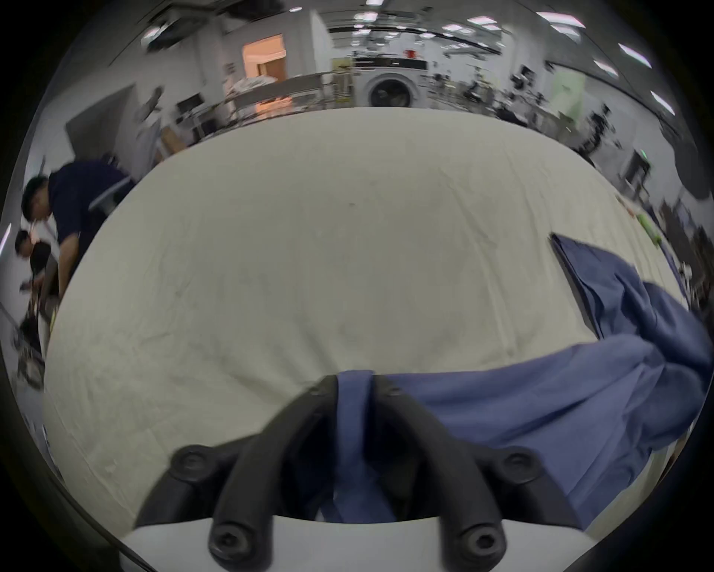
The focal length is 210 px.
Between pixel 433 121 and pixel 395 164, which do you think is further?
pixel 433 121

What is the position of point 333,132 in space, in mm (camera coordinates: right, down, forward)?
(-47, -302, 339)

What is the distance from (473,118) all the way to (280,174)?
0.662 meters

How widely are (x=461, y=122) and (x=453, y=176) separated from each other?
0.395m

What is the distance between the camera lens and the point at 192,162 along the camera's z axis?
0.381 meters

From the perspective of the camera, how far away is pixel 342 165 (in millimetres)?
239

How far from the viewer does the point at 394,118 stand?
399mm

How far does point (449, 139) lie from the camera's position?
0.994ft

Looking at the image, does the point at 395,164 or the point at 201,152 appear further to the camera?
the point at 201,152

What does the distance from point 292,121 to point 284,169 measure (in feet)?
1.225

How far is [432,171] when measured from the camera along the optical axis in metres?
0.223

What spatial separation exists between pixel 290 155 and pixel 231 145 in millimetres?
286

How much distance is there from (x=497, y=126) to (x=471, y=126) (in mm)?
170

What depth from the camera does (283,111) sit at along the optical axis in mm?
3641

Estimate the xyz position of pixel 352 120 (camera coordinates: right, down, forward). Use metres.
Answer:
(-0.012, -0.387, 0.393)

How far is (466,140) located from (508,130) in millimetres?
356

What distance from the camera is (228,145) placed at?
406mm

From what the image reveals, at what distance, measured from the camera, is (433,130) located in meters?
0.334

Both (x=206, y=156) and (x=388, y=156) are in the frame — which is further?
(x=206, y=156)

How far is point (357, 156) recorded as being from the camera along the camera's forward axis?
0.831ft

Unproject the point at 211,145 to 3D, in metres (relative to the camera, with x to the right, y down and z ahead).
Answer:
(-0.465, -0.450, 0.463)
